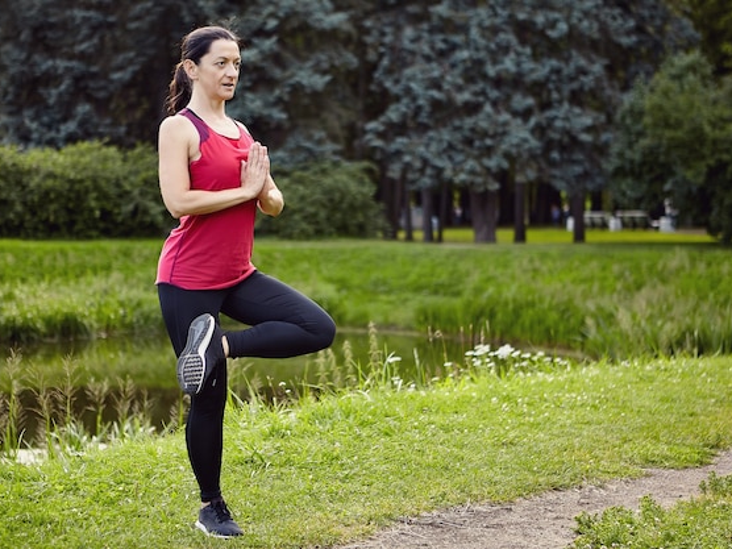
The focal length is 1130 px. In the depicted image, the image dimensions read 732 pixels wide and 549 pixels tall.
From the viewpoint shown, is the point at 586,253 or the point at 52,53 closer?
the point at 586,253

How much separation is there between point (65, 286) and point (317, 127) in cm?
1100

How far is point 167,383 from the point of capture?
1368 cm

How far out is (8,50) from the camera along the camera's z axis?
96.9 feet

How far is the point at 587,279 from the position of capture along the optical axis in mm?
19997

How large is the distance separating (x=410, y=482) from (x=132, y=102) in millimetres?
25794

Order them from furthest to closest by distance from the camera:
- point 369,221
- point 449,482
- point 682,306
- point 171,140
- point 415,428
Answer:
point 369,221 → point 682,306 → point 415,428 → point 449,482 → point 171,140

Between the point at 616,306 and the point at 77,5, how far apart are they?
18775mm

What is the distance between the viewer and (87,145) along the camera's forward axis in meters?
26.6

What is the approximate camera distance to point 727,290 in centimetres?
1786

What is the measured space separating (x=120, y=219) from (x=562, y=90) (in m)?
11.4

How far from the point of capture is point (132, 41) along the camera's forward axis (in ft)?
95.6

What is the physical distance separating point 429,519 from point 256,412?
2714mm

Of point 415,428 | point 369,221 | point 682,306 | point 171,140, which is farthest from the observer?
point 369,221

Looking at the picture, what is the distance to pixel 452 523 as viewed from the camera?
581 cm

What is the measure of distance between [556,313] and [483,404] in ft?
28.3

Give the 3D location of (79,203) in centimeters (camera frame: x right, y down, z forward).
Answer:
(-646, -160, 2541)

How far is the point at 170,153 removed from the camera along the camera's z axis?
507cm

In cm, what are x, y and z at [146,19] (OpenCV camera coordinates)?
(-550, -641, 2824)

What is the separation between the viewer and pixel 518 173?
92.1 ft

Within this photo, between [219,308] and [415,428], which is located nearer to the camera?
[219,308]

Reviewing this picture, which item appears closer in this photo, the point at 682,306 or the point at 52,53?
the point at 682,306

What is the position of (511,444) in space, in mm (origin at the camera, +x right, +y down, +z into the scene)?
(960, 1121, 7421)
